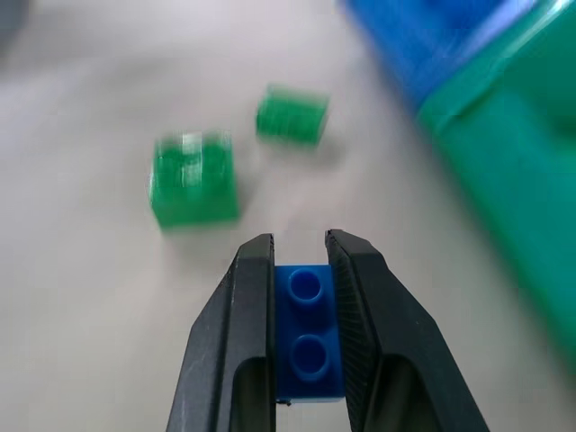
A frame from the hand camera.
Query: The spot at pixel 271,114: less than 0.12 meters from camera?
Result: No
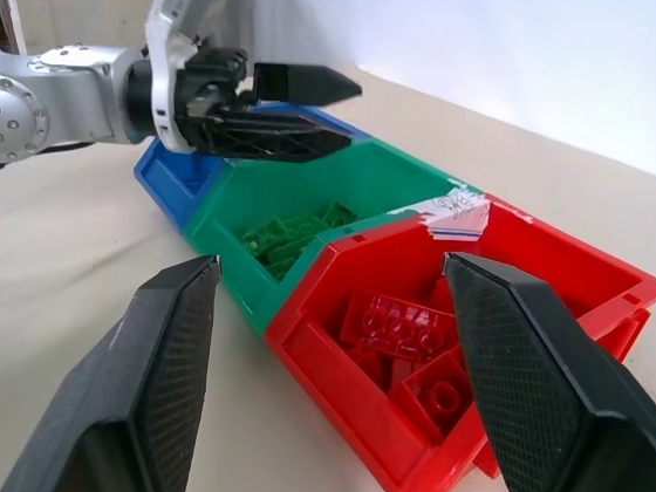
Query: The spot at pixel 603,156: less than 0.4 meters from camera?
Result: No
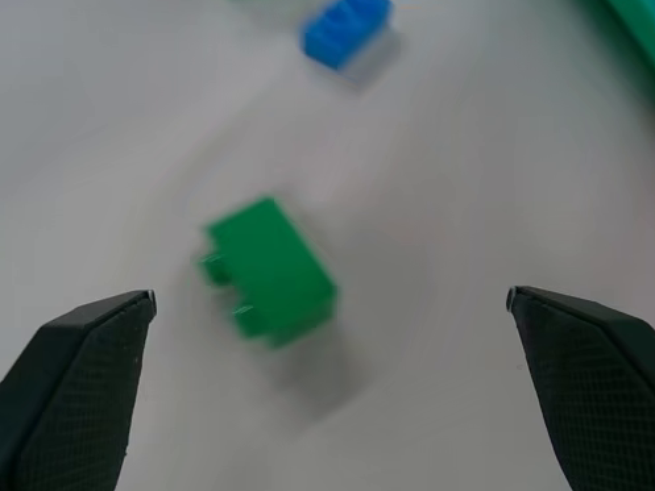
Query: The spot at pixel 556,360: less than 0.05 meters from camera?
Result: No
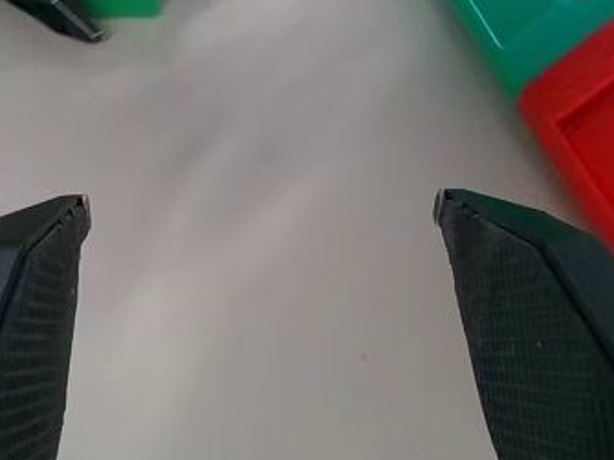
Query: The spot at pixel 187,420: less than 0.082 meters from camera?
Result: No
